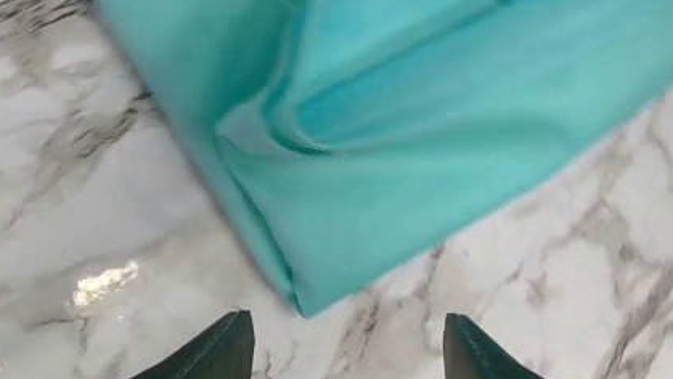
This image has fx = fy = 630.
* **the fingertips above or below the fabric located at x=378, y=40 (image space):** Below.
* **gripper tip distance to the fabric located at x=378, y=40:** 0.100 meters.
